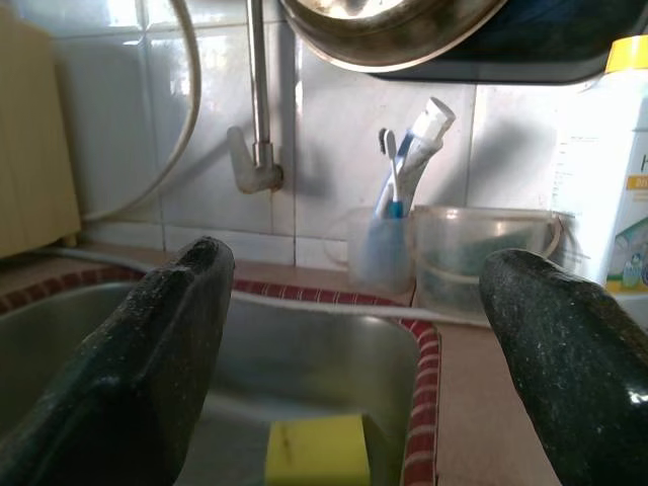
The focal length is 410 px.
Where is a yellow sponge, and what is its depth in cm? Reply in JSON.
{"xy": [314, 451], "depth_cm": 37.9}
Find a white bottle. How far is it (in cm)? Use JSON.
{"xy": [601, 154], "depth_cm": 30.5}
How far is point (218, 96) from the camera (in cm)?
48.0
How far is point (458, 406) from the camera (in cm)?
24.7
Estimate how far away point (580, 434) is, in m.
0.07
